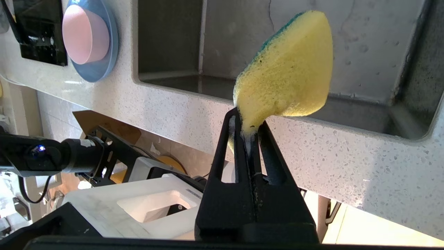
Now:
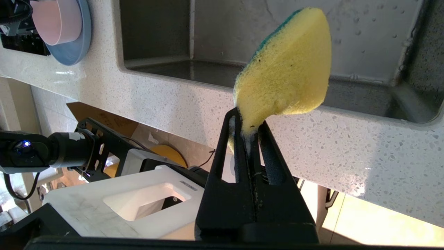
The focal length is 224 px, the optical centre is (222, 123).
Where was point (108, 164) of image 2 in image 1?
[115, 171]
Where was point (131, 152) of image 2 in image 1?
[139, 160]
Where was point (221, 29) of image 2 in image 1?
[229, 47]
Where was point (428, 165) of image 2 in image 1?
[421, 178]
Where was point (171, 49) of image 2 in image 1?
[181, 64]
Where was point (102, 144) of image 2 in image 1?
[110, 152]
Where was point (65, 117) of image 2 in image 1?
[68, 126]
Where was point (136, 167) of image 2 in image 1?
[144, 175]
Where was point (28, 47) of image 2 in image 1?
[45, 57]
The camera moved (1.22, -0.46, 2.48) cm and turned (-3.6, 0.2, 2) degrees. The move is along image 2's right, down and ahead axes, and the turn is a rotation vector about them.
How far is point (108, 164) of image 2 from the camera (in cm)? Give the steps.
Match in image 1: (115, 171)
Lens distortion: small
Without the rotation = (115, 171) rotated by (3.6, -0.2, -2) degrees = (117, 160)
Shift in x = 117 - 108 = 9 px, too small to triangulate
Depth: about 58.3 cm
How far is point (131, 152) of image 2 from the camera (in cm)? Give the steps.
Match in image 1: (139, 160)
Lens distortion: small
Without the rotation = (139, 160) rotated by (3.6, -0.2, -2) degrees = (140, 149)
Shift in x = 140 - 131 = 9 px, too small to triangulate
Depth: about 52.0 cm
